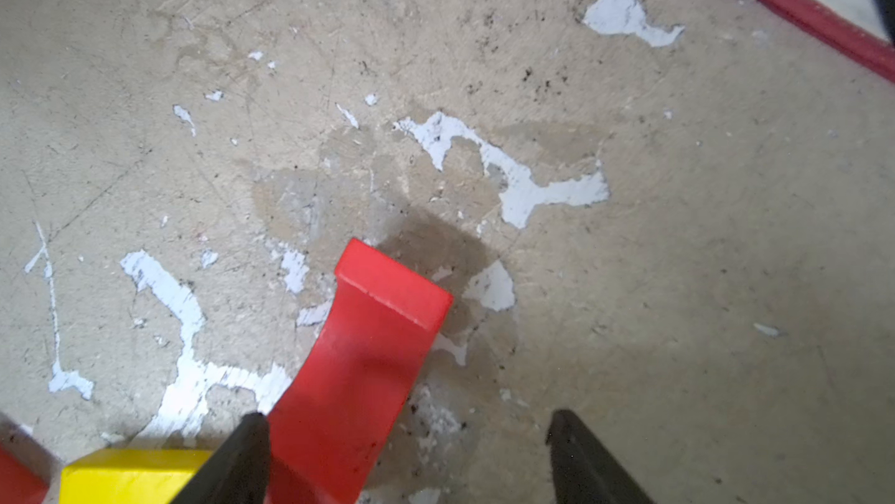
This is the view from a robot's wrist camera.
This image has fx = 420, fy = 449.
To move the view from the red block at <340, 407> over to the yellow arch block at <119, 487>, should the frame pan right or left?
left

If x-coordinates increased from the right edge toward the left edge, would the red block at <340, 407> have a higher x-coordinate than the yellow arch block at <119, 487>?
no

